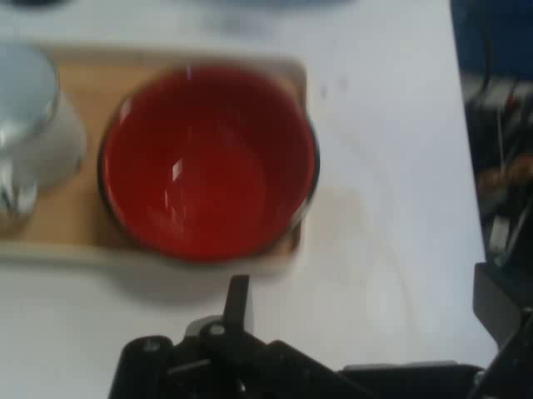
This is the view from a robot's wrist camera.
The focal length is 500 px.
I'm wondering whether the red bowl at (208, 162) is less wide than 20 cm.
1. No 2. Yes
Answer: 2
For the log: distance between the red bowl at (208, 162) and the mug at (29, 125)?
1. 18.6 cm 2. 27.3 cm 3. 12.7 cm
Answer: 3
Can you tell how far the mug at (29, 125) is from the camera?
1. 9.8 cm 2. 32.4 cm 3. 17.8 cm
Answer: 2
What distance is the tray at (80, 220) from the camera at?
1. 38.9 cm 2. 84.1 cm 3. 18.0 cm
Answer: 1
